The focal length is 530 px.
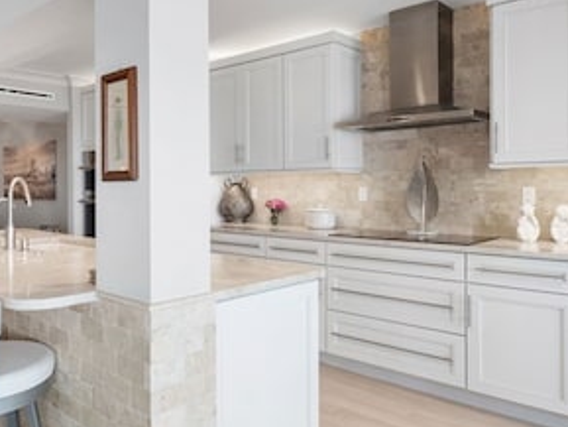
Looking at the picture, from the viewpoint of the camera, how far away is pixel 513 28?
331cm

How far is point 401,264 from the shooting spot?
3528 mm

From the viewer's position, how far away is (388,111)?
12.7 feet

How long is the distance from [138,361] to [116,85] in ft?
2.87

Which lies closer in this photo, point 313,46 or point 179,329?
point 179,329

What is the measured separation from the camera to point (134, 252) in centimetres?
163

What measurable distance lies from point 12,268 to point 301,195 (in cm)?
303

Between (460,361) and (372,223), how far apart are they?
4.64 feet

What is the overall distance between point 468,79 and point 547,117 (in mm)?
782

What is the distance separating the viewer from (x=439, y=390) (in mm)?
3514

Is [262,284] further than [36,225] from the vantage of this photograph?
No

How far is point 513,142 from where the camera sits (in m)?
3.35

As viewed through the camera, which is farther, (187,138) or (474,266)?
(474,266)

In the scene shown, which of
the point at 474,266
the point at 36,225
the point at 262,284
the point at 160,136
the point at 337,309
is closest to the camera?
the point at 160,136

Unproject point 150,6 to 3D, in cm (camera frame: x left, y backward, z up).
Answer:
(41, -154, 63)

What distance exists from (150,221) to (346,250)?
2.39m

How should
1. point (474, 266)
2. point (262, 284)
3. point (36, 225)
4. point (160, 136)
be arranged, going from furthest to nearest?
point (36, 225)
point (474, 266)
point (262, 284)
point (160, 136)

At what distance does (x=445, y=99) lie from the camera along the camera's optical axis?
3.77 m

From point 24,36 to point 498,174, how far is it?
10.3ft

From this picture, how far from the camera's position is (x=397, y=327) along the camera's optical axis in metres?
3.57

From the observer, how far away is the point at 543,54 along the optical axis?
127 inches

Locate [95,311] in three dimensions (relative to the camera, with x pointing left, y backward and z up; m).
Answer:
(0.65, -1.76, -0.33)

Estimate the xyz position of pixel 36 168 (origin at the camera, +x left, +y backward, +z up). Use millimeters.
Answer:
(4342, -8776, 789)
